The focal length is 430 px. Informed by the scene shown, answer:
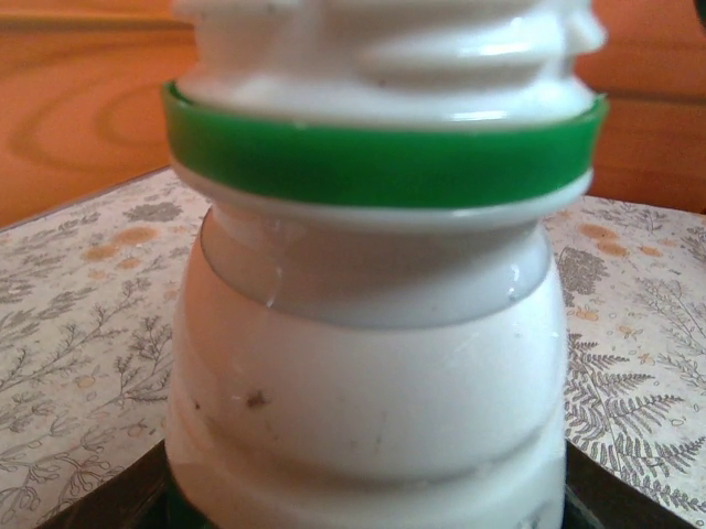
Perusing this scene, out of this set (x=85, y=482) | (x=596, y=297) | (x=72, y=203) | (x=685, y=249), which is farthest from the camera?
(x=72, y=203)

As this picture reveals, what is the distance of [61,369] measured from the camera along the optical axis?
0.26 meters

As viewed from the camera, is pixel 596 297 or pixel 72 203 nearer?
pixel 596 297

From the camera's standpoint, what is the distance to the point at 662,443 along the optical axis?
0.761 feet

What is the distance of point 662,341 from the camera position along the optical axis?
12.16 inches

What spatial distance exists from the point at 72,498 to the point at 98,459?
0.066ft

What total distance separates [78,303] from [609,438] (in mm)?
366

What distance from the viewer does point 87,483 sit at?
200 mm

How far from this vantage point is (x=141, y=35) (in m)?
0.58

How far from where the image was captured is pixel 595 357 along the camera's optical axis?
291 mm

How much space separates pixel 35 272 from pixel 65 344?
11.6 centimetres

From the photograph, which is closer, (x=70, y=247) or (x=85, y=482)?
(x=85, y=482)

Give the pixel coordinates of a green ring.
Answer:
[381, 165]

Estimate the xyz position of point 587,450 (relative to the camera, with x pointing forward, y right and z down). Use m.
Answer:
(0.226, 0.124, 0.099)

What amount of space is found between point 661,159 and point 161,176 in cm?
66.7

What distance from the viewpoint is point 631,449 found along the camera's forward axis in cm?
22.8

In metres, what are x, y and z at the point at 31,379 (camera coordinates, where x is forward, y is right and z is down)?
(0.255, -0.193, 0.070)

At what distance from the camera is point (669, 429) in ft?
0.79
